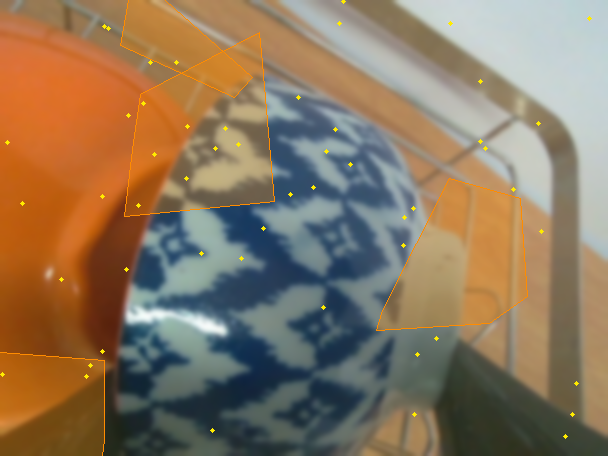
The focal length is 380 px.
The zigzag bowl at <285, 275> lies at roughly 6 centimetres from the camera.
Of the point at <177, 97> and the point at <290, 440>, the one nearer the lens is the point at <290, 440>.
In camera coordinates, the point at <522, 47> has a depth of 24 centimetres.
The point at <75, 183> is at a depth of 8 centimetres.
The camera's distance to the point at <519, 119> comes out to 20 centimetres.
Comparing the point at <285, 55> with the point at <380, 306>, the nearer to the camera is the point at <380, 306>.
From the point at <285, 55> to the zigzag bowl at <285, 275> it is 25 centimetres.
